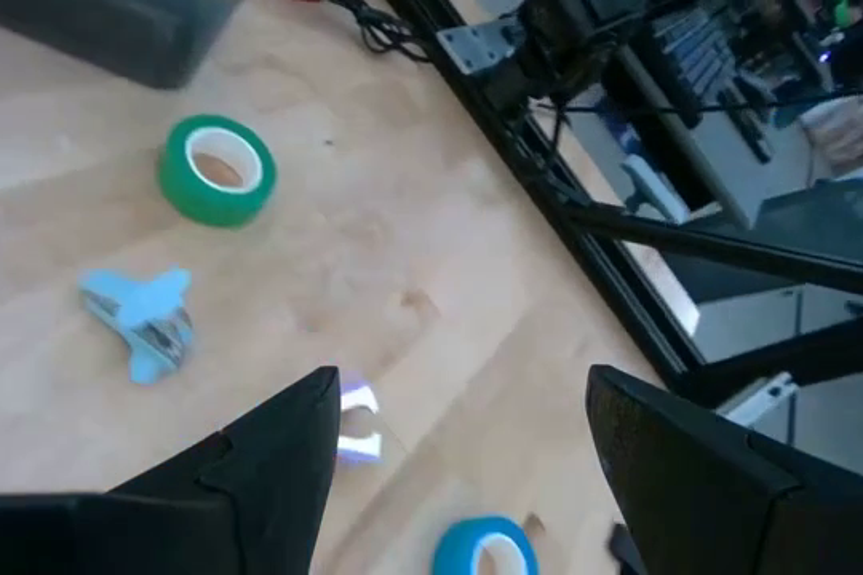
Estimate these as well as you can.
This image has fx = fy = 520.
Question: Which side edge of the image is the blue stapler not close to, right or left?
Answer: right

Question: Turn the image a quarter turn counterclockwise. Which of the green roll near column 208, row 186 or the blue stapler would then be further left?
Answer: the green roll

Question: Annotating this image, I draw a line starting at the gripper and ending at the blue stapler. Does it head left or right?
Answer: left

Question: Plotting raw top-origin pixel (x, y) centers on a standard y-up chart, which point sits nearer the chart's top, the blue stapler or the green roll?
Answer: the blue stapler

